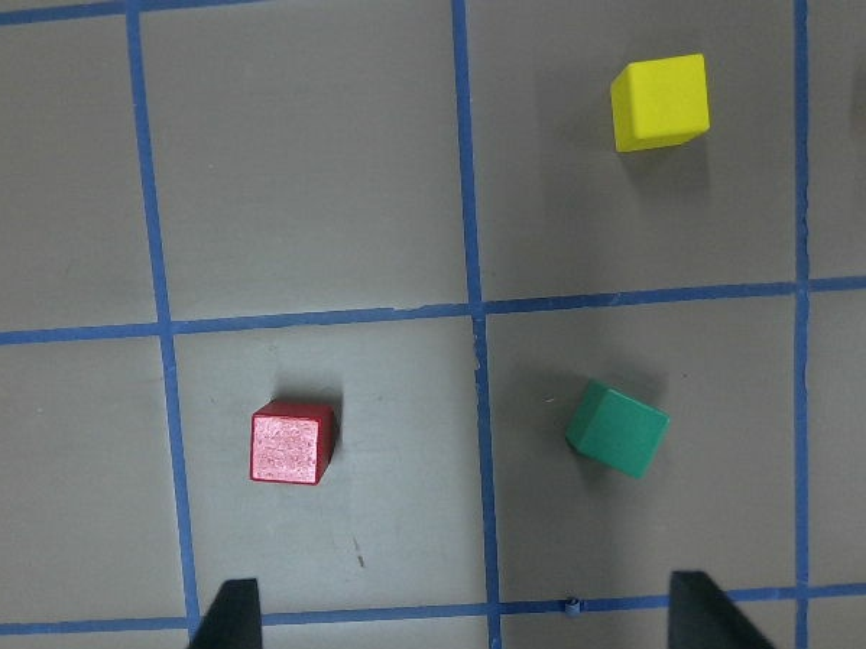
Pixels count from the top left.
Tell me which is farther from the gripper's fingertips, the yellow block at x=658, y=94 or the red block at x=292, y=432.
a: the yellow block
b: the red block
a
which direction should the gripper slide sideways so it gets farther from the green block at x=613, y=430?
a: right
b: left
b
For moving the green block at x=613, y=430 to the yellow block at x=658, y=94, state the direction in the image: up or down.
a: down
b: up
b
Would advancing the gripper 23 centimetres along its pointing direction carry the fingertips beyond the point level with the green block at x=613, y=430?
a: No
b: Yes
a
